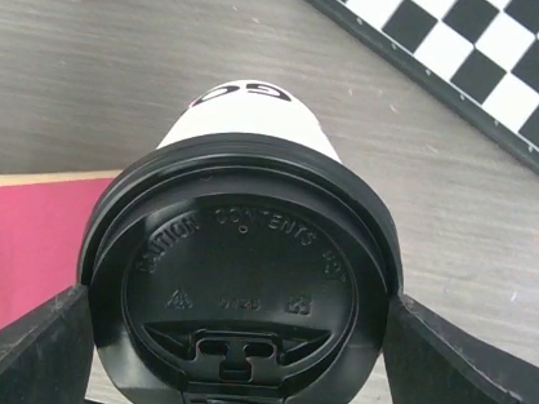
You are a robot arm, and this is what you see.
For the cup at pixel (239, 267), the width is 79 millimeters.
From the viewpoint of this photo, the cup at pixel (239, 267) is 130 millimeters away.
